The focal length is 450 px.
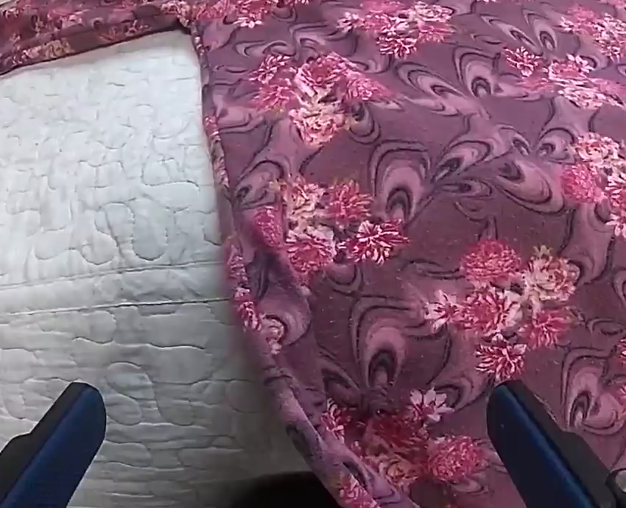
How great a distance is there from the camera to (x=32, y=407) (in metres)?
0.17

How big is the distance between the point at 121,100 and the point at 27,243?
9.0cm

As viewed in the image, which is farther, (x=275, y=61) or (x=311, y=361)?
(x=275, y=61)

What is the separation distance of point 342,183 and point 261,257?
0.04m

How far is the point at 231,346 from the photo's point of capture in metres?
0.17

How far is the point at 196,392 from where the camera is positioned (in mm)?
168

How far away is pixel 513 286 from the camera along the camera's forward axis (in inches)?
5.90

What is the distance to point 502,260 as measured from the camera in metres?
0.15

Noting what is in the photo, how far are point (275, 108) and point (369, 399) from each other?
0.13 metres

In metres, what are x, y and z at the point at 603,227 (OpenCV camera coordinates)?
(0.111, -0.010, 0.146)

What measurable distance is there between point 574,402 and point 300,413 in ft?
0.32

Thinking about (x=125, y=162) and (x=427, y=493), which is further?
(x=125, y=162)

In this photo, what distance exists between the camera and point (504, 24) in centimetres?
22.4

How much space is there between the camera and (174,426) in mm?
168

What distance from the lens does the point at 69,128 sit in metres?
0.21

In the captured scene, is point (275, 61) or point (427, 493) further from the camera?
point (275, 61)

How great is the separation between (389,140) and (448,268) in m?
0.06

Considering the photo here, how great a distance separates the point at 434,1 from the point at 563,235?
0.559 feet

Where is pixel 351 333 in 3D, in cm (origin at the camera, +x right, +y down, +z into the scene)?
(1.3, 2.7, 15.2)

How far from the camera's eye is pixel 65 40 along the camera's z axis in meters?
0.24

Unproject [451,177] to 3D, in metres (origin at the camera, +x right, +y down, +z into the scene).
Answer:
(0.052, -0.028, 0.162)
